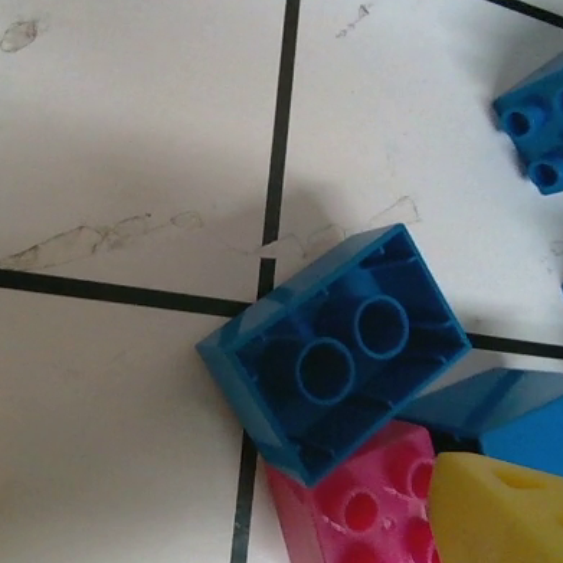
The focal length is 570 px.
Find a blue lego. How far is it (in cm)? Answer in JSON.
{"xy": [318, 363], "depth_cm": 11.9}
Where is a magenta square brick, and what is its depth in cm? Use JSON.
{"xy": [356, 532], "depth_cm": 10.9}
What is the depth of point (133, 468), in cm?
12.0
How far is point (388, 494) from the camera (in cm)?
11.6
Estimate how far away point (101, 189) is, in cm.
12.3
